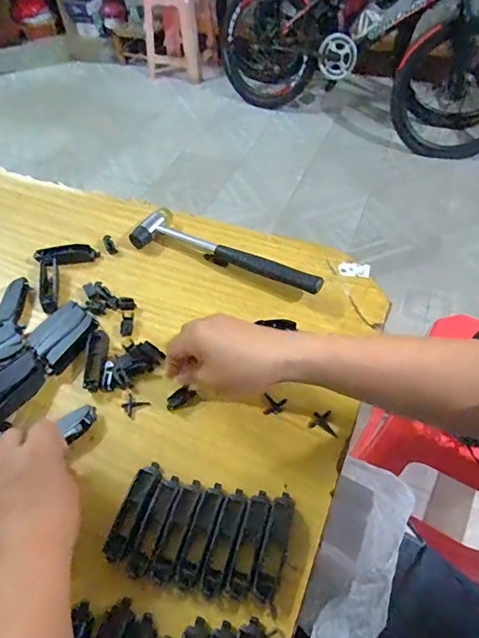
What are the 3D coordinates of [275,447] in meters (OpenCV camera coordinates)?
(0.030, 0.110, 0.379)

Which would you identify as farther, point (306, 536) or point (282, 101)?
point (282, 101)

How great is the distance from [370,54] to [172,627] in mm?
2447

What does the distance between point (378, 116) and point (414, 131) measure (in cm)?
29.8

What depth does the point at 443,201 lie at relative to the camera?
165.6cm

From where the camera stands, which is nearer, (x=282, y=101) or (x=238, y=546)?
(x=238, y=546)

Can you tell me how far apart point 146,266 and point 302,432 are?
0.275 meters

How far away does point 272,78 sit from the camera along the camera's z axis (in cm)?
243.3

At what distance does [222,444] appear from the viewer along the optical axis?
38.4 centimetres

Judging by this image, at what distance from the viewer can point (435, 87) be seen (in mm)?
2112

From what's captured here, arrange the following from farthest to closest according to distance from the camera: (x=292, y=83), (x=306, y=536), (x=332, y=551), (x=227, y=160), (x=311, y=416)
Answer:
(x=292, y=83)
(x=227, y=160)
(x=332, y=551)
(x=311, y=416)
(x=306, y=536)

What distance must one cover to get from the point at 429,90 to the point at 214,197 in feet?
3.863

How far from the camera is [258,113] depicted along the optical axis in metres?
2.420

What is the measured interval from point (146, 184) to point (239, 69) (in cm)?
105.5

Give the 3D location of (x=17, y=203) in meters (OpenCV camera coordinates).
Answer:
(-0.314, -0.164, 0.625)

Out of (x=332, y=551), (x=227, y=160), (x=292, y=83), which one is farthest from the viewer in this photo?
(x=292, y=83)

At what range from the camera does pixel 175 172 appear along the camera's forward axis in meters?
2.004

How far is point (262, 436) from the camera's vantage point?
38.7 cm

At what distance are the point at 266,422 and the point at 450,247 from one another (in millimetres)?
1392

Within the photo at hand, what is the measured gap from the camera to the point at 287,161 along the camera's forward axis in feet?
6.610

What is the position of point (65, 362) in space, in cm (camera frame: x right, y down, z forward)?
(-17.6, 4.4, 44.5)

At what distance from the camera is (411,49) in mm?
2116

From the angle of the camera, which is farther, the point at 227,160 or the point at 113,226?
the point at 227,160
